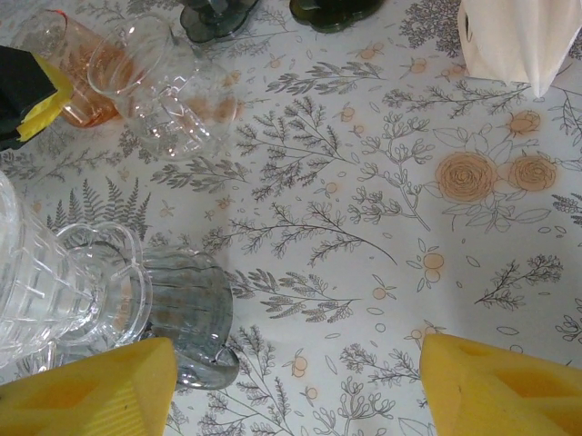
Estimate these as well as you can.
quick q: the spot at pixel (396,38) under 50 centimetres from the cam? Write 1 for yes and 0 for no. 1
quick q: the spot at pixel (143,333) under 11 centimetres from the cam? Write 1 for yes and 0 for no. 0
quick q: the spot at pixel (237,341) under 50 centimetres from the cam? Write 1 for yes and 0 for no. 1
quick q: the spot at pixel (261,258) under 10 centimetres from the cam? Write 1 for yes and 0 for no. 0
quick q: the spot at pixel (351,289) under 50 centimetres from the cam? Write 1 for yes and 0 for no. 1
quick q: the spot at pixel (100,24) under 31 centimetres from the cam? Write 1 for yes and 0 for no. 0
